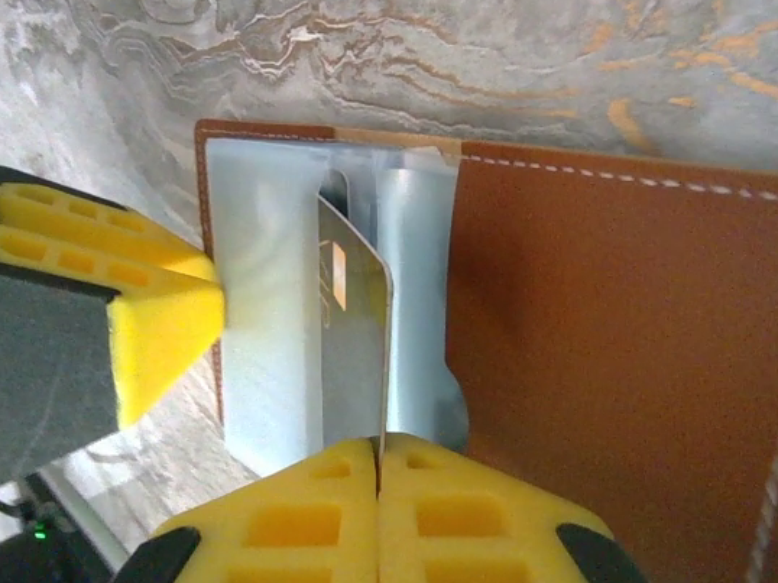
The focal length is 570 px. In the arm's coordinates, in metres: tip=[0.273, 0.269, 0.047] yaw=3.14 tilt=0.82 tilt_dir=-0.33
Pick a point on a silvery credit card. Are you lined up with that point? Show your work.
Silvery credit card: at (356, 324)
Where the gripper would land if lowered vertically: (475, 408)
Error right in the picture ≈ -0.020 m
Error up in the picture ≈ 0.016 m
Picture right, in the arm's axes = (cos(yaw), sin(yaw)) = (cos(3.14), sin(3.14)) = (-1.000, 0.002)
Picture up, in the arm's axes = (-sin(yaw), cos(yaw)) = (-0.002, -1.000)
Move = error right × picture right + error up × picture up = -0.020 × (-1.000, 0.002) + 0.016 × (-0.002, -1.000) = (0.020, -0.016) m
Target = tip + move = (0.273, 0.269) + (0.020, -0.016) = (0.293, 0.253) m
Length of the move = √(0.020² + (-0.016)²) = 0.026 m
Lined up (within 0.02 m)? 0.026 ≥ 0.02, so no
